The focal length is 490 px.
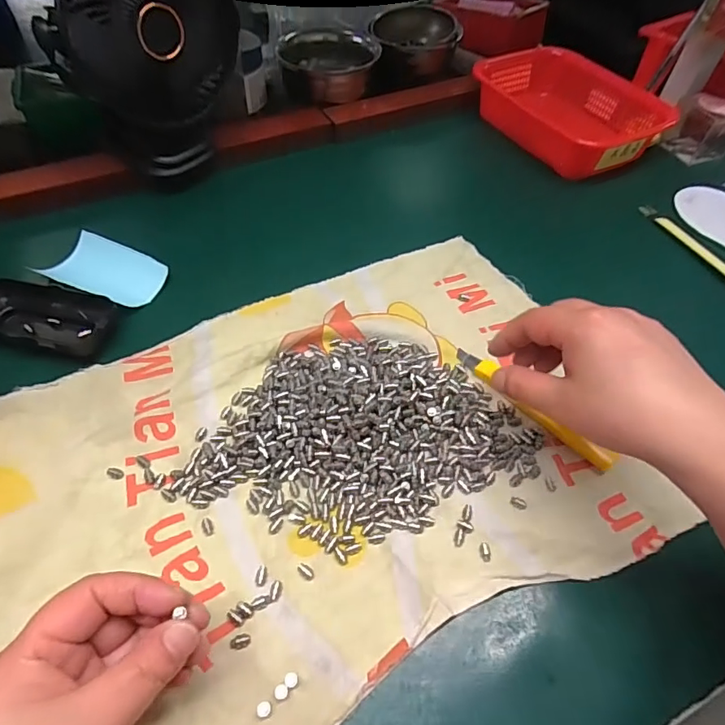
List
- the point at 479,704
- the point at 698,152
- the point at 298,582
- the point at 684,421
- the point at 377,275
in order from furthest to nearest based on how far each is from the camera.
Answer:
the point at 698,152, the point at 377,275, the point at 298,582, the point at 479,704, the point at 684,421

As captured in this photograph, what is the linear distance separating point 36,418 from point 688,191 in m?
0.673

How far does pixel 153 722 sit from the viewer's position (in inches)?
9.40

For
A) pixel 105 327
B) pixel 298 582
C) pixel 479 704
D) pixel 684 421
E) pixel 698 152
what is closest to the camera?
pixel 684 421

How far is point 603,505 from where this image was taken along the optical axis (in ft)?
1.045

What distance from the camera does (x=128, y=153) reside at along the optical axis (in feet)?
1.585

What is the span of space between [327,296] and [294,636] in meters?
0.263

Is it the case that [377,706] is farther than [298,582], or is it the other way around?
[298,582]

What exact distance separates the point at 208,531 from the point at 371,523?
0.327ft

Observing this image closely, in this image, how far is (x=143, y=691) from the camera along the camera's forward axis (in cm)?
19.4

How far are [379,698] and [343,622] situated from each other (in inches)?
1.58

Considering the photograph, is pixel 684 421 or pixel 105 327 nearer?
pixel 684 421

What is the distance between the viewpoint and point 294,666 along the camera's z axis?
0.258 meters

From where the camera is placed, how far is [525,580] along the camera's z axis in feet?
0.938

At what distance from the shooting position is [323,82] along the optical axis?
588 mm

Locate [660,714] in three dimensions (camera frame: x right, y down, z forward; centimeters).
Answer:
(15.4, 18.2, 25.3)

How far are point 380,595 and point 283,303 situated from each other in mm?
245

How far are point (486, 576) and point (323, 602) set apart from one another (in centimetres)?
9.6

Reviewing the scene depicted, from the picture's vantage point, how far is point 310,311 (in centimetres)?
42.0

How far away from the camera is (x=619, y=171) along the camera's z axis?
1.891ft

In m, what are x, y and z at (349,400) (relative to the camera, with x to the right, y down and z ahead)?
(-0.009, 0.026, 0.338)

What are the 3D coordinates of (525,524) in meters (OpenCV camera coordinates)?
(0.103, 0.103, 0.309)

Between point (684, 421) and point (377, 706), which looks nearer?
point (684, 421)
